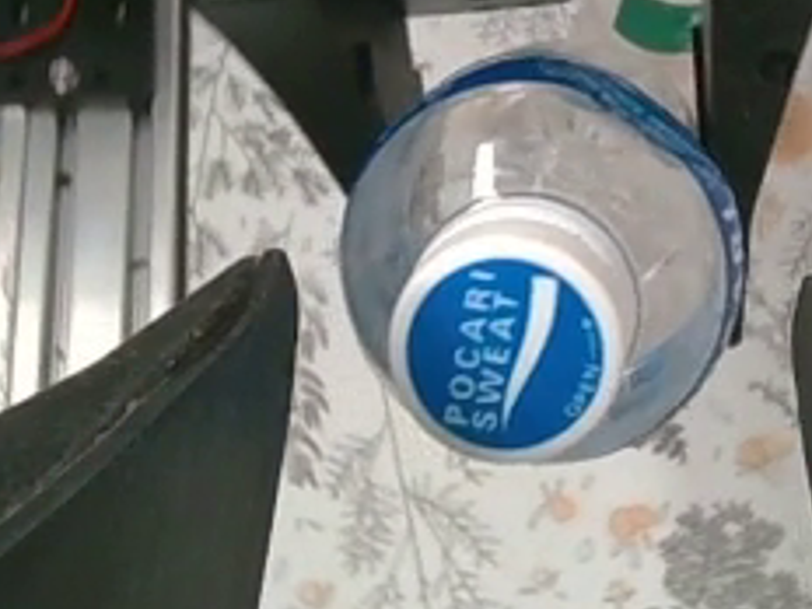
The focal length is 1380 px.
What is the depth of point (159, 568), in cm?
9.9
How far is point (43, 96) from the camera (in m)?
0.569
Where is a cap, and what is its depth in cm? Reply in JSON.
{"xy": [519, 309], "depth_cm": 17.0}
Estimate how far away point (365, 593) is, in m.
0.495
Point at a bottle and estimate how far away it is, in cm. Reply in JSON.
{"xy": [540, 229], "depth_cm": 17.4}
